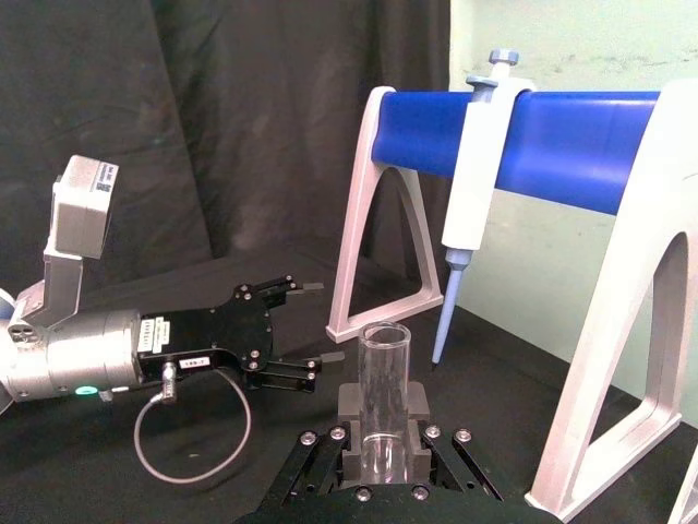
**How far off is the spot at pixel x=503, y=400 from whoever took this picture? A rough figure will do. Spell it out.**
forty-one centimetres

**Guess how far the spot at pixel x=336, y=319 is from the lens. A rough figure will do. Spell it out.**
fifty-one centimetres

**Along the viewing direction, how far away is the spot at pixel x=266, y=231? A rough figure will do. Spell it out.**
eighty-one centimetres

